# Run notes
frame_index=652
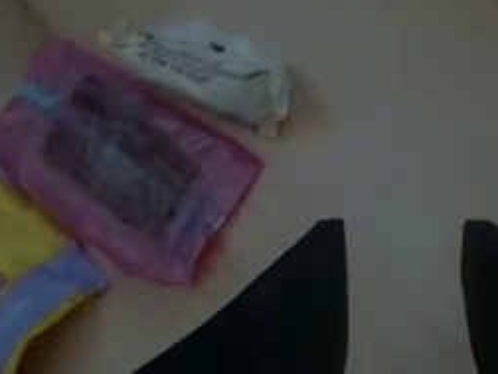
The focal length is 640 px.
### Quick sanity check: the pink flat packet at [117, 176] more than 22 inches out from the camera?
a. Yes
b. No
b

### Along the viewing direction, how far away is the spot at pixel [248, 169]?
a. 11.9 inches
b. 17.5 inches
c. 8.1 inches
c

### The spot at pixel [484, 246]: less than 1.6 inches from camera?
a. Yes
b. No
b

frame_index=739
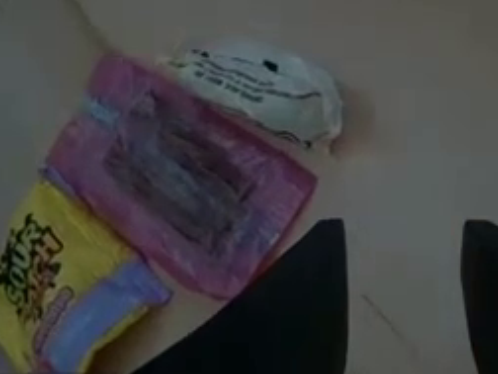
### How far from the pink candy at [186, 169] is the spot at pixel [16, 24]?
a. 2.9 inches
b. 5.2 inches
b

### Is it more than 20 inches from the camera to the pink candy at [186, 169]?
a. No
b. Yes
a

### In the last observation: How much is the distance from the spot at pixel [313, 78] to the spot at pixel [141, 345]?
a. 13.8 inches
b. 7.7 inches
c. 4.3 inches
c

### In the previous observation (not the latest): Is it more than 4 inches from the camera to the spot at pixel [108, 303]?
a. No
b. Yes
b

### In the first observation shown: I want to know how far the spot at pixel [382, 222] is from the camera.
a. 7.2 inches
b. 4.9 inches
a

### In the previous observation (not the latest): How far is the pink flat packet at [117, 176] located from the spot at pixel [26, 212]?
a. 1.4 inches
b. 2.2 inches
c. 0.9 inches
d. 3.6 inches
a

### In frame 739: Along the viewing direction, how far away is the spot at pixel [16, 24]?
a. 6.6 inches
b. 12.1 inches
b

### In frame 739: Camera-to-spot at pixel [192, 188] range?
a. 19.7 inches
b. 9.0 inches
b

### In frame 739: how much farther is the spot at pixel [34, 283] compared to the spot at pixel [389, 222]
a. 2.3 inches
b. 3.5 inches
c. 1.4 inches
a

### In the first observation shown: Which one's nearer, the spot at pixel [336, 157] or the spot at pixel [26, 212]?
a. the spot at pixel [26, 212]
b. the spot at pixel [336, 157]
b

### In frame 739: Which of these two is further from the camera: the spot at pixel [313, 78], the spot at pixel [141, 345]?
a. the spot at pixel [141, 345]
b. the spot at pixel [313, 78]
a

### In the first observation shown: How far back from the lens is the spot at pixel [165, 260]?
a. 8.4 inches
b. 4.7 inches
a

